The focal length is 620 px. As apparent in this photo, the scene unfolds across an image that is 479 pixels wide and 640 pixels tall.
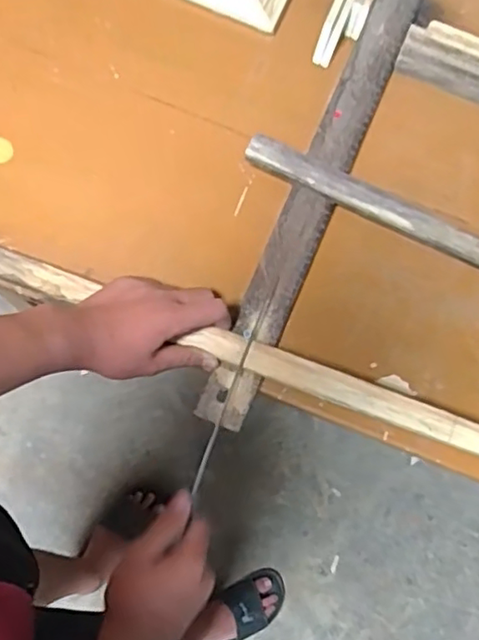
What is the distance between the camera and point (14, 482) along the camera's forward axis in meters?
1.339

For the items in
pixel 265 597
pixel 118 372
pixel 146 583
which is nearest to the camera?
pixel 146 583

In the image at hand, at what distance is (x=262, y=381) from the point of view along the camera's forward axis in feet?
2.020

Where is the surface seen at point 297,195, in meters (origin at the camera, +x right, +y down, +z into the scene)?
(0.060, -0.127, 0.658)

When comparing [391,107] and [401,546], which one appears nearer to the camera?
[391,107]

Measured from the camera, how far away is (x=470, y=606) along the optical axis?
4.292ft

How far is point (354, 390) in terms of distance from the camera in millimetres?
593

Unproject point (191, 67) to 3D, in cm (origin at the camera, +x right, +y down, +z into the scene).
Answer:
(-5.2, -27.2, 69.5)

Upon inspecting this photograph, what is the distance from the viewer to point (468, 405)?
2.063ft

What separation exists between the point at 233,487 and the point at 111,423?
0.310 metres

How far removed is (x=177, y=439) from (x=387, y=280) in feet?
2.794

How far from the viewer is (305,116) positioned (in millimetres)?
682

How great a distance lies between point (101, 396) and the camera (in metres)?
1.404

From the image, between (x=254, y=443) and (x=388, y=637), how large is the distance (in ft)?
1.631

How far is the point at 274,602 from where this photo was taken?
128.4 centimetres

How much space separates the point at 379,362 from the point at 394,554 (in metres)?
0.875

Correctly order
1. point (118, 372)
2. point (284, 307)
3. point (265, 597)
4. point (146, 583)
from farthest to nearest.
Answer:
point (265, 597) → point (284, 307) → point (118, 372) → point (146, 583)

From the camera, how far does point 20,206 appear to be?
647 mm

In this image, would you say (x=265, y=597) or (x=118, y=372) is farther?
(x=265, y=597)

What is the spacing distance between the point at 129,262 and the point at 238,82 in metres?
0.230

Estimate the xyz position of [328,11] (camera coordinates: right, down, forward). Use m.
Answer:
(0.097, -0.336, 0.710)

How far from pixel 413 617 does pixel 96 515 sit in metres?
0.715

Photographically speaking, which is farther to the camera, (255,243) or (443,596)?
(443,596)
